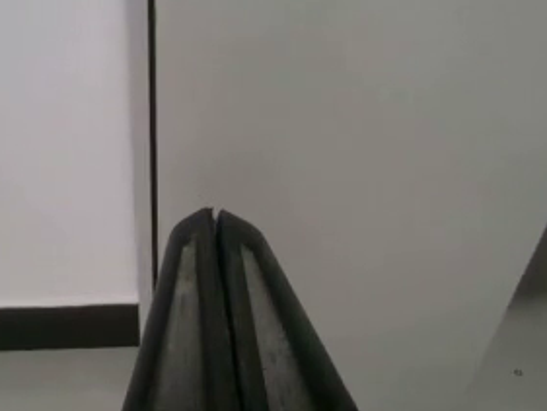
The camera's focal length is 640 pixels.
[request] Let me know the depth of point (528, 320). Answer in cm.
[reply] 66.6 cm
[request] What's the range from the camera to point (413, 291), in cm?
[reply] 40.5 cm
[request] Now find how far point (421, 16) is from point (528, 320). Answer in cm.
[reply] 45.3 cm
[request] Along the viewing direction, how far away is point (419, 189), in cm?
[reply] 35.9 cm
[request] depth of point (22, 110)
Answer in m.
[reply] 0.553 m
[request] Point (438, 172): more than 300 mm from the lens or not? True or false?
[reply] true
